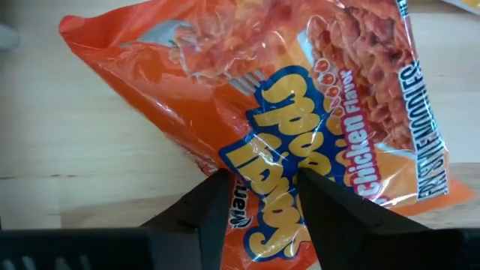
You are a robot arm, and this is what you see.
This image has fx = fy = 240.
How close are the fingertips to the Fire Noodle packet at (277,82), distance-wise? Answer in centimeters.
about 4.5 centimeters
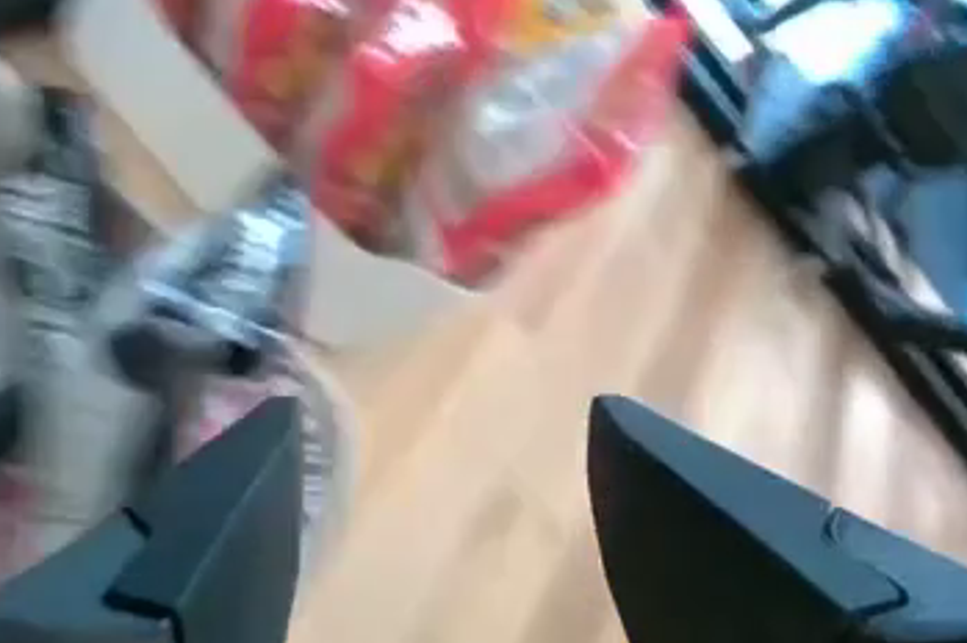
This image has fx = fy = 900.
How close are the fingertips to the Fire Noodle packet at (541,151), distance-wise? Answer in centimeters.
about 18.7 centimeters
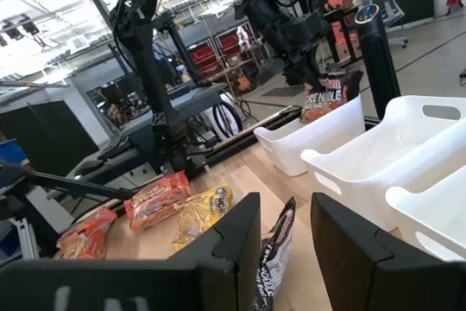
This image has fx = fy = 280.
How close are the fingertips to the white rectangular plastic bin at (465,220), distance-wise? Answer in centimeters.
about 26.2 centimeters
